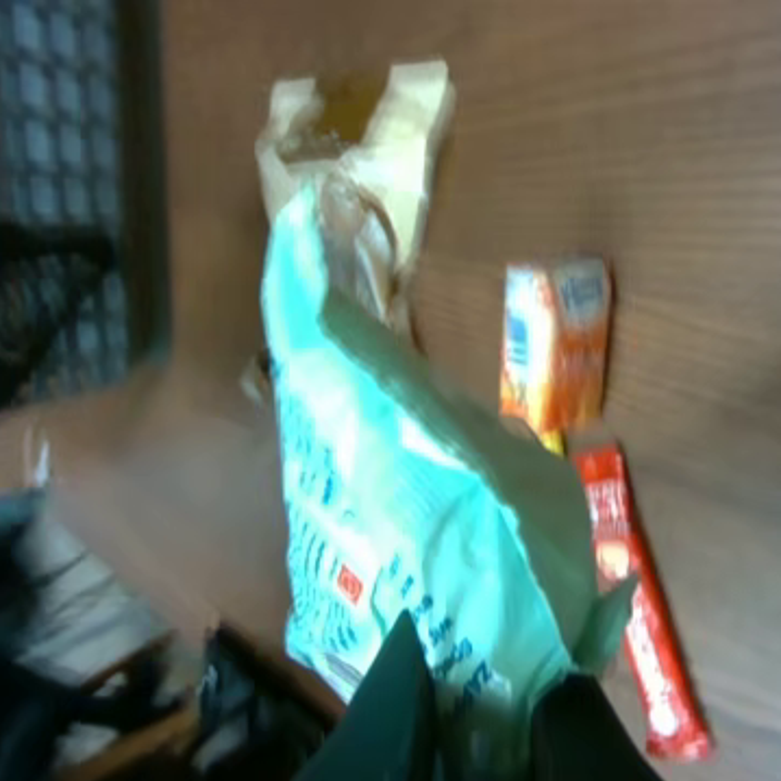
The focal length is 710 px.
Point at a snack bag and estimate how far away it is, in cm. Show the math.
Pixel: (558, 294)
Opposite edges: (550, 432), (559, 264)
Span in the image = √((559 - 550)² + (432 - 264)²) = 168 px
Real span ≈ 7.4 cm
Distance = focal length · real span / span in the image = 710 · 7.4 / 168 = 31.3 cm
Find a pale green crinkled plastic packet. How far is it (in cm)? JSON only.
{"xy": [438, 512], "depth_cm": 8.6}
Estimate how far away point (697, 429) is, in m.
0.32
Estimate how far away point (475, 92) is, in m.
0.36
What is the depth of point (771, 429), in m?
0.30
